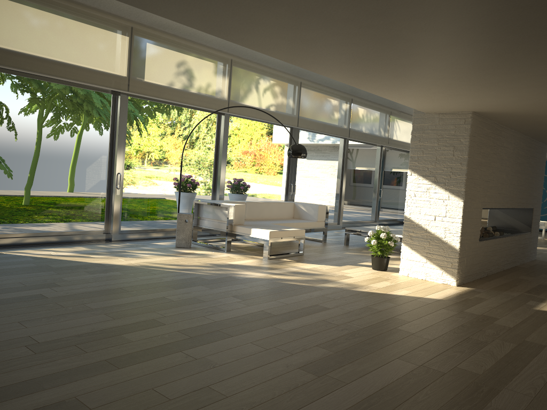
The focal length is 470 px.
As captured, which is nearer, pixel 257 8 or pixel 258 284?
pixel 257 8

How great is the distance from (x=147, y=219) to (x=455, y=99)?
4.60 m

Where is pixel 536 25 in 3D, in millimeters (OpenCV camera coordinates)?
(1369, -901, 2466)

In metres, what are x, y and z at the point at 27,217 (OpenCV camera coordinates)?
(-3.05, 0.23, 5.88)

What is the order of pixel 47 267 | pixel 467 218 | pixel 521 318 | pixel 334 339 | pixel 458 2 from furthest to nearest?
pixel 467 218
pixel 47 267
pixel 521 318
pixel 334 339
pixel 458 2

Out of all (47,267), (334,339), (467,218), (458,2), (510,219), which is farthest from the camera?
(510,219)

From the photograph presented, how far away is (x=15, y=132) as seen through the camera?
224 inches

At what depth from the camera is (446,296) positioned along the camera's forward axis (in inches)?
188

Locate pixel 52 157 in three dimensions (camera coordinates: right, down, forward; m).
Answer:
(-2.82, -0.53, 6.05)

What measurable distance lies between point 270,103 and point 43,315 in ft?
20.3

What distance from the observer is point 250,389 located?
2.37m

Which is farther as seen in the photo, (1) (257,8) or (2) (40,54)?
(2) (40,54)

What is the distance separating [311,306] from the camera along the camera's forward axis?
4.01 meters

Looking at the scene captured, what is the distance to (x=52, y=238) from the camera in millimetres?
6093

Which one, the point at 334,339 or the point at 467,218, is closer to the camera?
the point at 334,339

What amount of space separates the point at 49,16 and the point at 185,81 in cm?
208

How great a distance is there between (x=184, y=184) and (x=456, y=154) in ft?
13.6

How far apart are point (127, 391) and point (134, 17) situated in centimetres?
535

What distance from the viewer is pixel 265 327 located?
133 inches

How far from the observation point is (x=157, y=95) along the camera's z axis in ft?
22.5

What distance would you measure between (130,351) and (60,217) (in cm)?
402

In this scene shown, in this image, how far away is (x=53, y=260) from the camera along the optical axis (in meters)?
5.12

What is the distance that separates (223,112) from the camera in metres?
7.82
